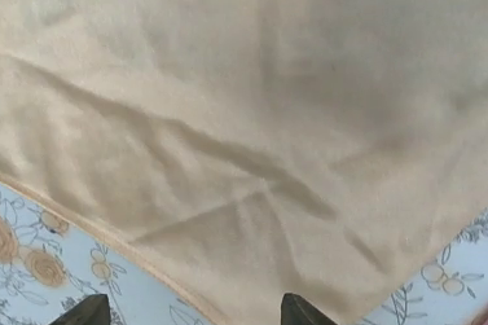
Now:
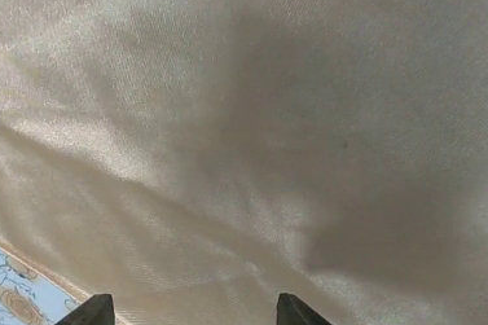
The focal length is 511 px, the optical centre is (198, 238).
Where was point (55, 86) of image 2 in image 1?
[117, 44]
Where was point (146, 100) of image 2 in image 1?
[190, 49]
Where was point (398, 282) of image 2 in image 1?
[372, 176]
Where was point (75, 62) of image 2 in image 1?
[137, 24]
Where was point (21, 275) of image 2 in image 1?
[52, 230]
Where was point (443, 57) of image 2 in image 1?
out of view
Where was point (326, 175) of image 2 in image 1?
[320, 93]
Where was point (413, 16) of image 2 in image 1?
out of view
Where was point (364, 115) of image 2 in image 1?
[346, 44]
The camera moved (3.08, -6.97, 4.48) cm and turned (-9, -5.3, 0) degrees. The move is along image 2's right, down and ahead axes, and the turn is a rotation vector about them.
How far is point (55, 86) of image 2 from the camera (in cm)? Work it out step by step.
In image 1: (117, 44)
Lens distortion: small
With the camera's turn undone = (117, 44) rotated by (9, 5.3, 0) degrees = (161, -52)
Parallax in y = -52 - 86 = -138 px
Pixels from centre = -52 - 238 = -290 px
Depth = (focal length * move down - pixels from centre * move ahead) / parallax = (511 * (-6.97) - (-290) * 4.48) / (-138) = (-3561.67 - (-1299.2)) / (-138) = -2262.47 / (-138) = 16.4 cm
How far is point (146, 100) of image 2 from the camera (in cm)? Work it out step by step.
In image 1: (190, 49)
Lens distortion: small
With the camera's turn undone = (190, 49) rotated by (9, 5.3, 0) degrees = (239, -50)
Parallax in y = -50 - 100 = -150 px
Pixels from centre = -50 - 238 = -288 px
Depth = (focal length * move down - pixels from centre * move ahead) / parallax = (511 * (-6.97) - (-288) * 4.48) / (-150) = (-3561.67 - (-1290.24)) / (-150) = -2271.43 / (-150) = 15.1 cm
